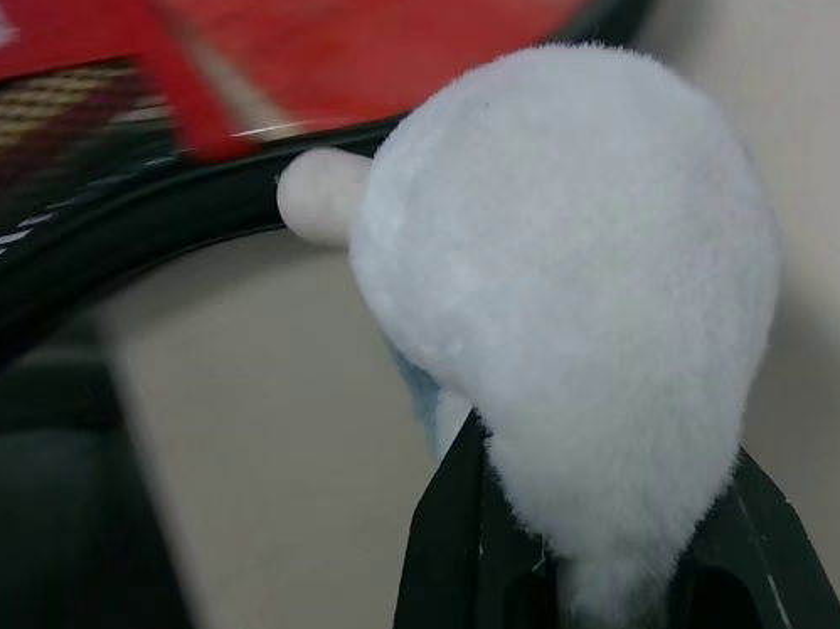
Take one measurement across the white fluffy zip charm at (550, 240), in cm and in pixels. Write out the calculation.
True span ≈ 5.5 cm
Endpoints: (451, 83), (714, 499)
Apparent span = √((714 − 451)² + (499 − 83)²) = 492 px
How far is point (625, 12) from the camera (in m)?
0.18
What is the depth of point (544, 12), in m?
0.18
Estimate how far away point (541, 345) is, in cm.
6.2
